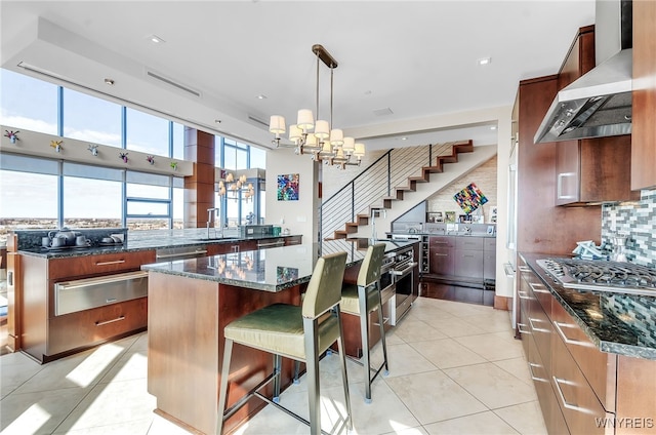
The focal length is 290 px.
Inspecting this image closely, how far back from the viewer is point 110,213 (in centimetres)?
761

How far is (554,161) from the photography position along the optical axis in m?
2.79

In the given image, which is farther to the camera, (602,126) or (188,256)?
(188,256)

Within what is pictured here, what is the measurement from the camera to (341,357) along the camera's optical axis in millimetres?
1665

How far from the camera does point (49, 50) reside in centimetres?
251

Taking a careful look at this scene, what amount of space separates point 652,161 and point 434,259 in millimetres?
5261

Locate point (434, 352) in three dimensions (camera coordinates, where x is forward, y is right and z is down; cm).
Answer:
(268, 99, 126)

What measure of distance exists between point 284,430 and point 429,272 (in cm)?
502

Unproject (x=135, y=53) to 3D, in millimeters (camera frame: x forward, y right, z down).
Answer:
(2889, -1928, -1640)

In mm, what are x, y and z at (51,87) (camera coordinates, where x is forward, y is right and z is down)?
(6262, -6006, -2819)

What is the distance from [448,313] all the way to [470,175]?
3.74 metres

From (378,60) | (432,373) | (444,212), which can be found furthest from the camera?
(444,212)

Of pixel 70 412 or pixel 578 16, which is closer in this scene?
pixel 70 412

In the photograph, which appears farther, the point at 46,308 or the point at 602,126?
the point at 46,308

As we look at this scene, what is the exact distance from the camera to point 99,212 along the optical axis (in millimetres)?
7371

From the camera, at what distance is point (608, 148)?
6.65 ft

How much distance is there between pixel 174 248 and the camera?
3400mm

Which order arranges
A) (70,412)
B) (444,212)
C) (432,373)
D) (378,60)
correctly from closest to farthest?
(70,412) → (432,373) → (378,60) → (444,212)

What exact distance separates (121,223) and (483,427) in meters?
9.06

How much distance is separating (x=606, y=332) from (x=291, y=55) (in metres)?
3.10

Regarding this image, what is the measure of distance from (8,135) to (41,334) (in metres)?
5.40

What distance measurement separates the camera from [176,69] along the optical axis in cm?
320

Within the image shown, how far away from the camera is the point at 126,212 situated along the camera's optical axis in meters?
7.94
